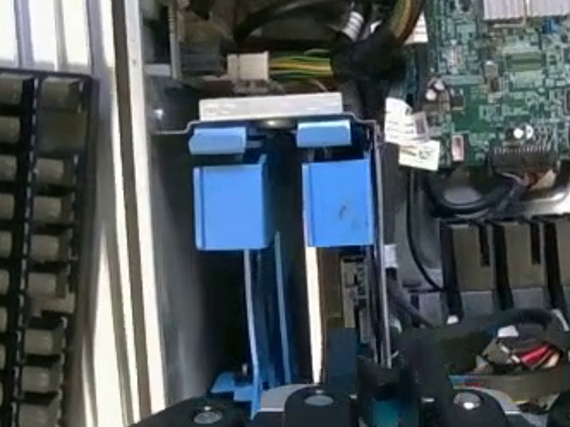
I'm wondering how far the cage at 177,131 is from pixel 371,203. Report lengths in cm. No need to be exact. 7
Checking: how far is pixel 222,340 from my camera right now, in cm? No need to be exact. 30
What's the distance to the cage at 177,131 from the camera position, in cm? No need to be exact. 22
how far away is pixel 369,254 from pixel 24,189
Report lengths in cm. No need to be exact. 21
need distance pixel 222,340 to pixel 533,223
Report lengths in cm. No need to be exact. 14
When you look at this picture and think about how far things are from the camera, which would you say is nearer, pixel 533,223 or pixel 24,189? pixel 533,223
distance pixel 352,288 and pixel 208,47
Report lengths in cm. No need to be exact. 9
